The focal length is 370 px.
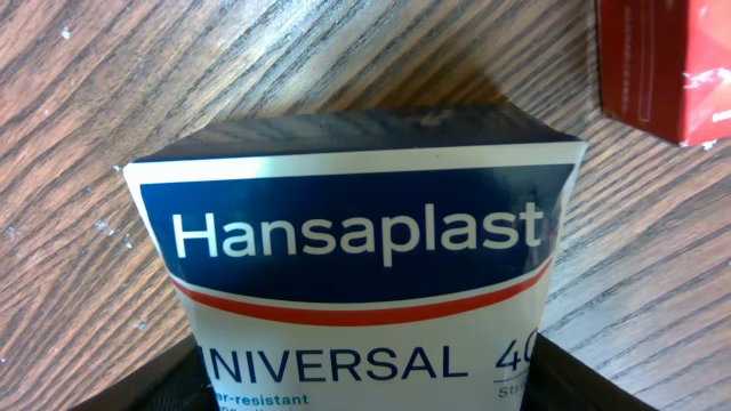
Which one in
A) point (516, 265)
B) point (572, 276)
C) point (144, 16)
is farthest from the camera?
point (572, 276)

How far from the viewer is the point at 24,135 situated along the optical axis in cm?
10.2

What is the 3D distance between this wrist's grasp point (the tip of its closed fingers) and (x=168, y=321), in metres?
0.072

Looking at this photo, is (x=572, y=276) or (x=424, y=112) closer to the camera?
(x=424, y=112)

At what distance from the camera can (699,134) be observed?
66 mm

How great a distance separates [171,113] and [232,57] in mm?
23

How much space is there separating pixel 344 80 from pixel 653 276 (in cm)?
10.7

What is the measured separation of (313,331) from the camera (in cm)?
6.4

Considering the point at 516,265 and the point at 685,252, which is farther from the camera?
the point at 685,252

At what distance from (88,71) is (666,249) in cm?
16.6

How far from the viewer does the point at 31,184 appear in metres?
0.108

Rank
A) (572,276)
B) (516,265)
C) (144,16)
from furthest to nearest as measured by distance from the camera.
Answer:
(572,276)
(144,16)
(516,265)

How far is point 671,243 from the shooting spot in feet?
0.345

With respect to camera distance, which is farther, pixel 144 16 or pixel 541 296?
pixel 144 16

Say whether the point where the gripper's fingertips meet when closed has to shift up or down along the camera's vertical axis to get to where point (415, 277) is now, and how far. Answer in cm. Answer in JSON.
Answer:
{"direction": "up", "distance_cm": 2.3}

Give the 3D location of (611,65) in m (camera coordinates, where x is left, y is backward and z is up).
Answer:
(-0.056, -0.082, 0.031)

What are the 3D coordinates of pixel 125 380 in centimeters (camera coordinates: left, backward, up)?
(4.1, -6.4, -3.1)

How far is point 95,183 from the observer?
107 mm

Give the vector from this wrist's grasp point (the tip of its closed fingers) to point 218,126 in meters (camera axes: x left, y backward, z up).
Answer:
(0.037, -0.001, 0.055)

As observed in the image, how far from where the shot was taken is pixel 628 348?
12.0 cm

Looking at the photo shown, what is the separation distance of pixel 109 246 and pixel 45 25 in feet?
0.204

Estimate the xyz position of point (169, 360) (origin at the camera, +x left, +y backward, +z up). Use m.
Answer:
(0.037, -0.070, -0.030)

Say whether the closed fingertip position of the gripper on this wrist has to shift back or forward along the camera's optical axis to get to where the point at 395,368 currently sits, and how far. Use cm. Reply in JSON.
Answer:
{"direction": "back", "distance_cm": 2.9}

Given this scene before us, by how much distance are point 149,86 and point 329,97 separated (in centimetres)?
4.7

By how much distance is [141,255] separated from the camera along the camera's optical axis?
115mm

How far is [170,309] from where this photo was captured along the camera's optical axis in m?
0.123
